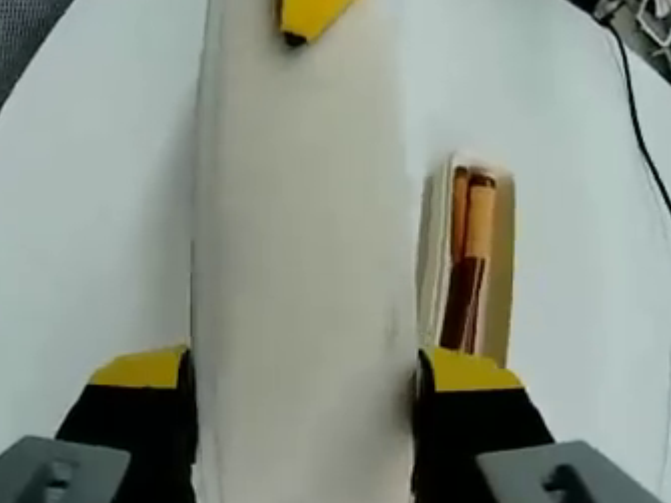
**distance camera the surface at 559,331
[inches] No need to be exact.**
10 inches

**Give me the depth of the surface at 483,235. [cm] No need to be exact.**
23 centimeters

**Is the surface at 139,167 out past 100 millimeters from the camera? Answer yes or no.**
Yes

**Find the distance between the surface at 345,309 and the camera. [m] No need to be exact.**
0.10 meters

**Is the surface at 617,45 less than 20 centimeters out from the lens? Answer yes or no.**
No

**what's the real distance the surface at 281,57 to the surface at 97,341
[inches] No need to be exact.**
6 inches

